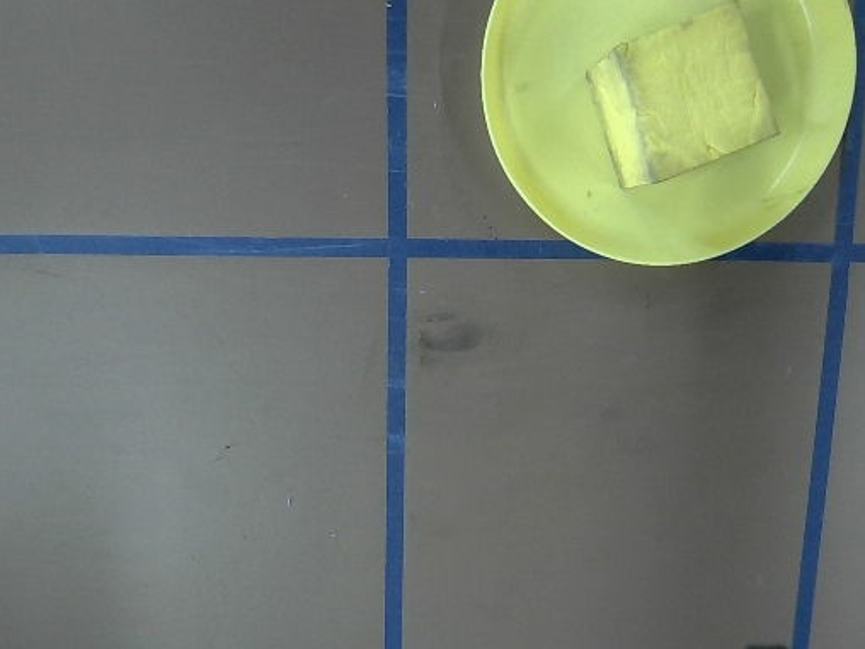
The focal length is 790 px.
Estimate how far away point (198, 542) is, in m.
0.44
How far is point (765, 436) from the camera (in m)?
0.44
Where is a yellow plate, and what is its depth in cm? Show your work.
Pixel: (557, 19)
Edges: (486, 116), (847, 116)
Span in the image = 847 − 486 = 361 px
Real span ≈ 17.9 cm
Depth = focal length × real span / span in the image = 790 × 17.9 / 361 = 39.2 cm
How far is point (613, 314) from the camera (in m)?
0.42
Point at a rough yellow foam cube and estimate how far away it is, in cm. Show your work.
Pixel: (678, 91)
Edges: (604, 127), (755, 67)
Span in the image = √((755 − 604)² + (127 − 67)²) = 162 px
Real span ≈ 7.3 cm
Depth = focal length × real span / span in the image = 790 × 7.3 / 162 = 35.6 cm
